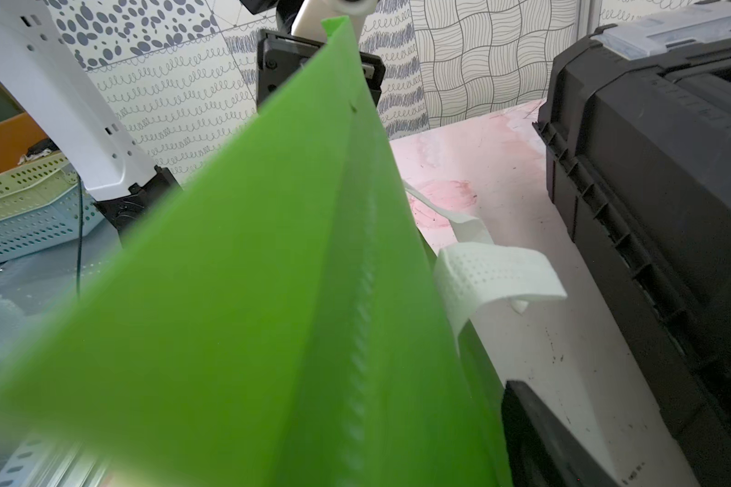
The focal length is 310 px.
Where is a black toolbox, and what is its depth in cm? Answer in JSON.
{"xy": [697, 140], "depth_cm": 16.7}
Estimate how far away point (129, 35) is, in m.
0.569
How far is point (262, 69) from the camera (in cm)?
23.1
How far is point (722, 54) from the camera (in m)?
0.218
